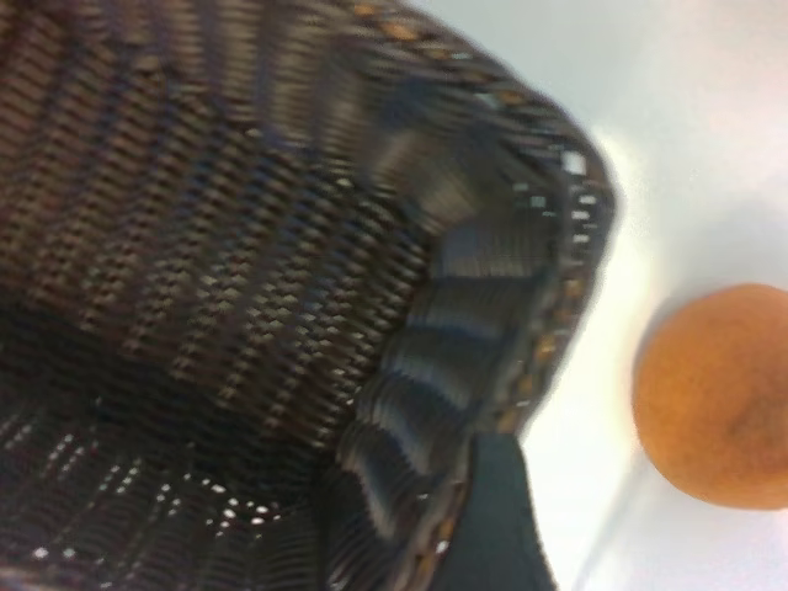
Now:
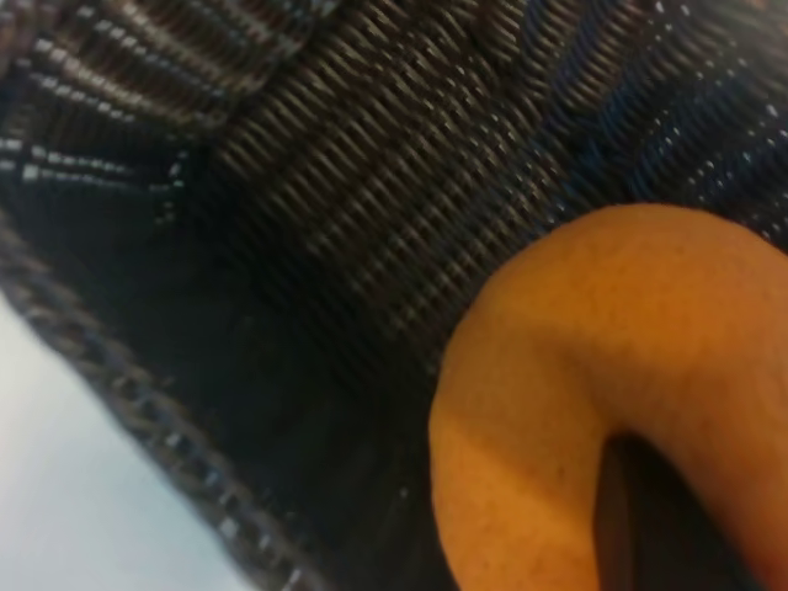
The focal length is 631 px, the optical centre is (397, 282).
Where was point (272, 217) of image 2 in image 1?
out of view
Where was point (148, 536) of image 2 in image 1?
out of view
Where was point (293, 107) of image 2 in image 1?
out of view
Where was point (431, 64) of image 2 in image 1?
out of view
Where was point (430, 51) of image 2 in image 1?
out of view
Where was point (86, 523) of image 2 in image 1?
out of view
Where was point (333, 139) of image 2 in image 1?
out of view
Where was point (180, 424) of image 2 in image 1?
out of view
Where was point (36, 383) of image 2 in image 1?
out of view
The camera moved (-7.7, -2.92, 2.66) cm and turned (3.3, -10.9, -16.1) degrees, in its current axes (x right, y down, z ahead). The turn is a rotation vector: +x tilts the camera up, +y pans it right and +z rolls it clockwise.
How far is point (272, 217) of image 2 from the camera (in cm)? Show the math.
In image 1: out of view, so can't triangulate
Depth ≈ 29.2 cm
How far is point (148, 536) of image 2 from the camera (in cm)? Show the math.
In image 1: out of view, so can't triangulate
Depth ≈ 28.4 cm
